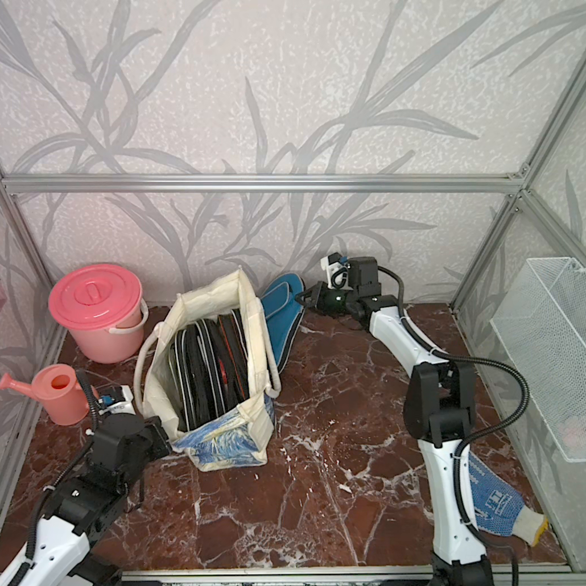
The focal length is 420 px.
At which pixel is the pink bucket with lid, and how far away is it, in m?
(104, 309), 0.974 m
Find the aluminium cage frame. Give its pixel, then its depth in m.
(52, 315), 0.961 m
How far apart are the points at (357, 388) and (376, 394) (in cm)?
4.9
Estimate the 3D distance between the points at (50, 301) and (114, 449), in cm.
55.4
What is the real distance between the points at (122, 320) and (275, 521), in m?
0.548
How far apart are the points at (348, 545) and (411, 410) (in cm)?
32.6
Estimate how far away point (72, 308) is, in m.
0.971
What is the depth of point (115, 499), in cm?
57.3
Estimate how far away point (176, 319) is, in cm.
87.7
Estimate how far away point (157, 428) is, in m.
0.697
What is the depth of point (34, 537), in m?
0.510
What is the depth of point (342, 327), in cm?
118.4
